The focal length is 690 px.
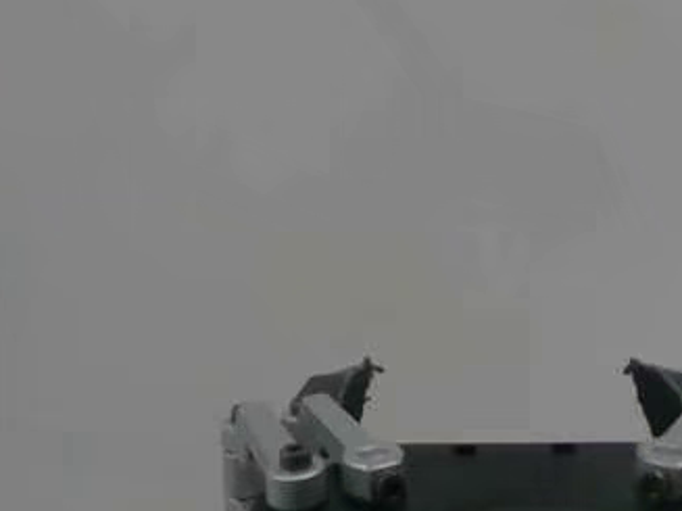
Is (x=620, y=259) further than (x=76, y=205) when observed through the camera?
No

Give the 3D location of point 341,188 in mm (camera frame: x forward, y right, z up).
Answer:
(653, 2, 63)

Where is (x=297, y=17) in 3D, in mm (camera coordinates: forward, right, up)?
(641, -39, 220)

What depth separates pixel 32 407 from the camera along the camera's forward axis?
0.730m

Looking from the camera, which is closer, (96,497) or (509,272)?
(509,272)

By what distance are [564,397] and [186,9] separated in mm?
509

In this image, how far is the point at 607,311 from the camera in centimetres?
62.3

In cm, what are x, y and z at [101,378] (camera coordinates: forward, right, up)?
(71.6, -22.4, -11.7)

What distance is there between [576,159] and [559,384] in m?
0.216

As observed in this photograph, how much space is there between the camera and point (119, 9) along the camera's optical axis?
669 millimetres

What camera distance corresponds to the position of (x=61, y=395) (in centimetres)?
72.4

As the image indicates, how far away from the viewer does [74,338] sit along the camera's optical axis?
0.715m

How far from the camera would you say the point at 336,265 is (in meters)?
0.663

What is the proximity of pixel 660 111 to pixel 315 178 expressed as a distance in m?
0.328

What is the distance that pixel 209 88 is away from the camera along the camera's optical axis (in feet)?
2.176

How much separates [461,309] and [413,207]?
0.107 metres

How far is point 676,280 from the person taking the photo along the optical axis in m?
0.607

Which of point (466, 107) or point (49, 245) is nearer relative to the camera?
point (466, 107)

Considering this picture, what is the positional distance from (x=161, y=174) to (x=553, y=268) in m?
0.380

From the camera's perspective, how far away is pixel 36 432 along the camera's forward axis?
2.404 feet

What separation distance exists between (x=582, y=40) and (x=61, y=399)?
0.603m
